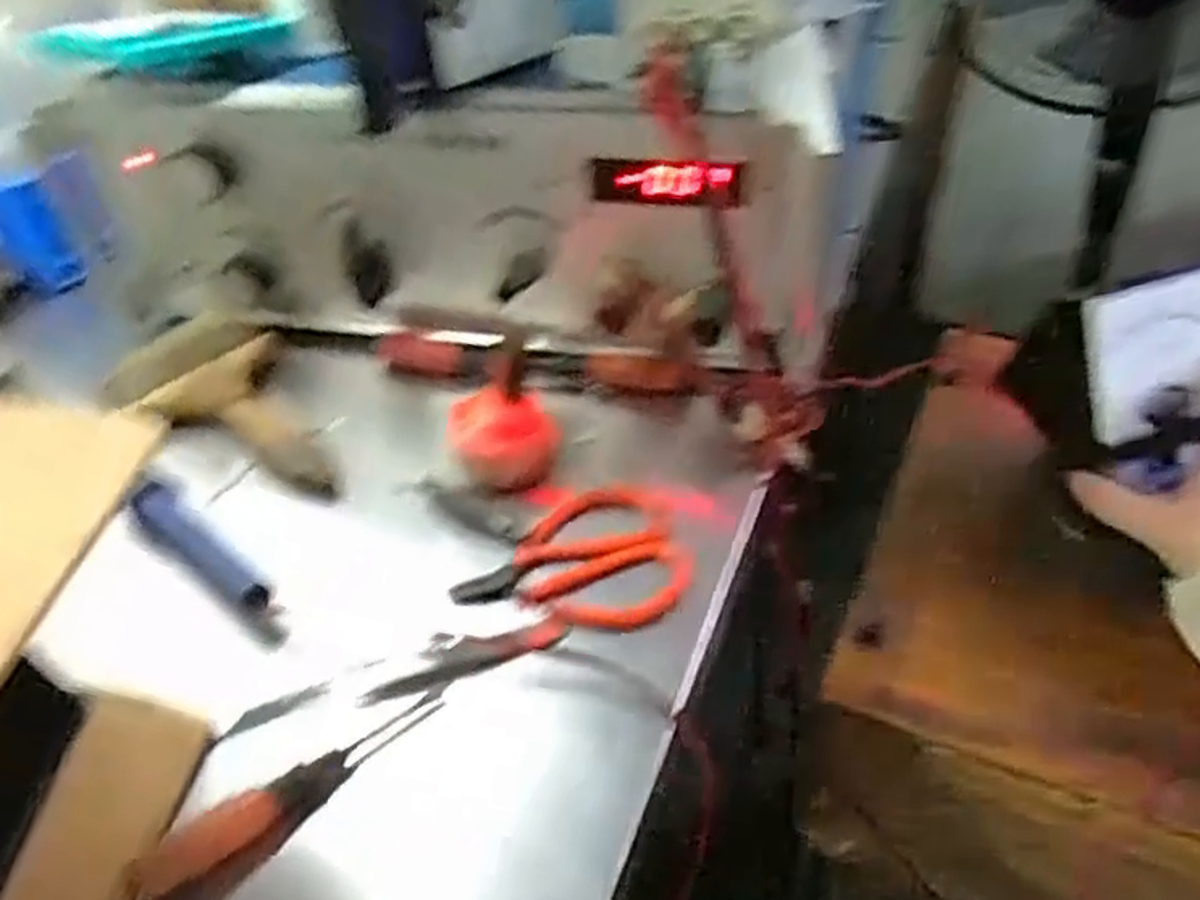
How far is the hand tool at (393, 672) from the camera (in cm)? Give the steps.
Edge pixels: (216, 737), (567, 623)
Physical size parallel to the image plane ≈ 15.9 cm
Size in pixels = √((567 − 216)² + (737 − 623)²) = 369 px
Focal length ≈ 950 px
Depth = focal length × physical size / size in pixels = 950 × 15.9 / 369 = 40.9 cm
